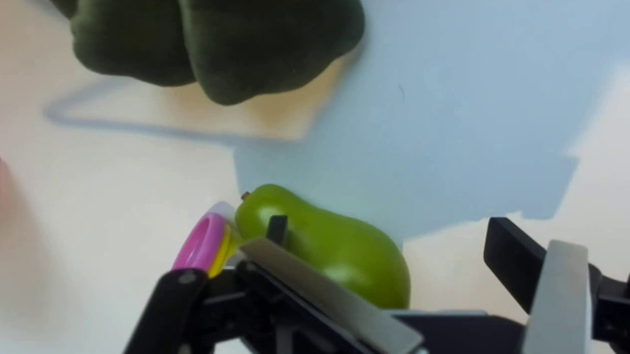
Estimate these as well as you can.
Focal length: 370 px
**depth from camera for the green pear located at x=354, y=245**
17.3 centimeters.

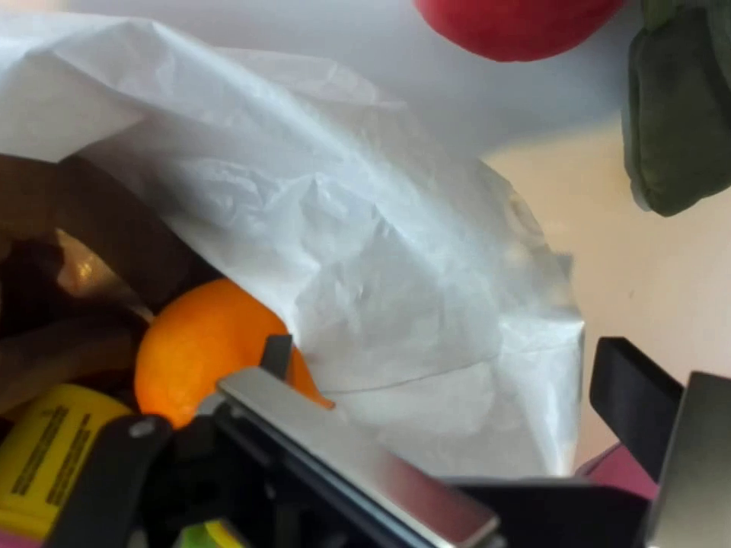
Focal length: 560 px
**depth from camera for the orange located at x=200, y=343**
17.5 centimeters.

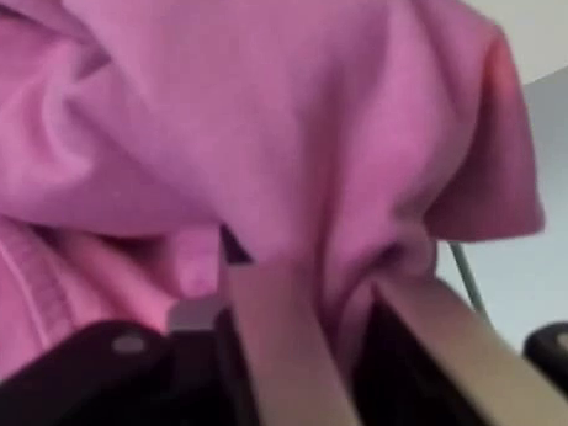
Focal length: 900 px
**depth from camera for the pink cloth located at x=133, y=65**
13.5 centimeters.

